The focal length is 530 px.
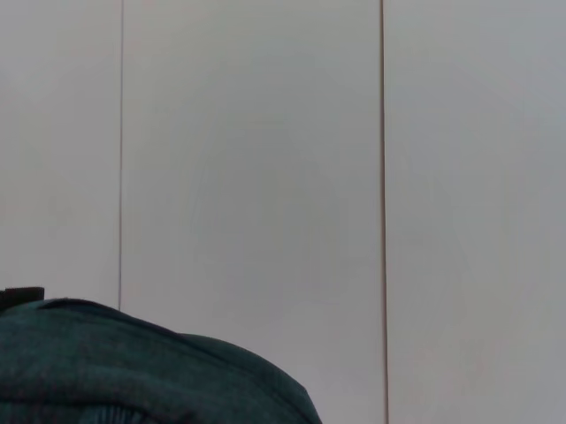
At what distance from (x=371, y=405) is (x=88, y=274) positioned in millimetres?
364

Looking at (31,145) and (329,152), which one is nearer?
(329,152)

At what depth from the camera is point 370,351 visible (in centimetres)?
46.2

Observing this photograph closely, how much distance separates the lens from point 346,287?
0.474 m

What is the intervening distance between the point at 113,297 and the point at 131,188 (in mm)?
127

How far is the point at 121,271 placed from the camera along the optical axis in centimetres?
60.9

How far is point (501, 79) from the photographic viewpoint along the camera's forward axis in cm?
40.3

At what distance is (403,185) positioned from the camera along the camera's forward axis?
44.0 cm

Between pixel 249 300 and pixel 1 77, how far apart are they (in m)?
0.466

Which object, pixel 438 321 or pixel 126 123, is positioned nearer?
pixel 438 321

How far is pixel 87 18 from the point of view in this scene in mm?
627

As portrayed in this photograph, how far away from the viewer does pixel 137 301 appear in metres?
0.598

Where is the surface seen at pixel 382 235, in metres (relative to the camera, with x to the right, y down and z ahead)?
(0.080, 0.019, 0.456)

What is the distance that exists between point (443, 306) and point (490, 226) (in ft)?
0.239

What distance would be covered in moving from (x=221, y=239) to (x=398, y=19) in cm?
26.3

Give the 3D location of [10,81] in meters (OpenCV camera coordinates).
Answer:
(-0.360, -0.170, 0.698)

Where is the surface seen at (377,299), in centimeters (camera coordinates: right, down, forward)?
(7.6, 7.4, 46.0)

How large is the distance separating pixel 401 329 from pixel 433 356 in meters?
0.032

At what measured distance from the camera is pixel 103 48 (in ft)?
2.020

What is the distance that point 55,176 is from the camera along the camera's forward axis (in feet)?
2.162

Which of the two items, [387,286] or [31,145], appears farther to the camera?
[31,145]
